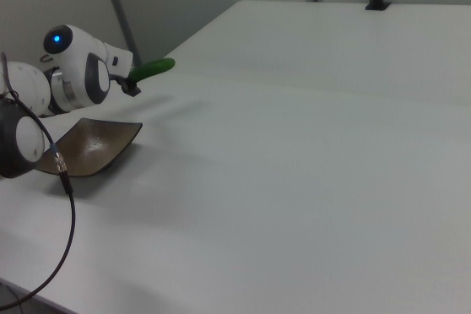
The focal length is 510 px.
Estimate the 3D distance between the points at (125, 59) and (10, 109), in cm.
48.1
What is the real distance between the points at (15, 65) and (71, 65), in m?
0.21
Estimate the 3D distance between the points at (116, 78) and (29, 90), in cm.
44.7
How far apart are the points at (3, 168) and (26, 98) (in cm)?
16.8
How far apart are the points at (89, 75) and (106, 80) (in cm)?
5.3
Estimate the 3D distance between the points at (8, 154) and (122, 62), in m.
0.53
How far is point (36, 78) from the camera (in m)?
0.88
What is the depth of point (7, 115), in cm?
73.8
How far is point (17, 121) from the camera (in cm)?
73.8
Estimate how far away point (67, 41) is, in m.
1.08
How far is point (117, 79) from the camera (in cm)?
131.3
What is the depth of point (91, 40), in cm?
114.6
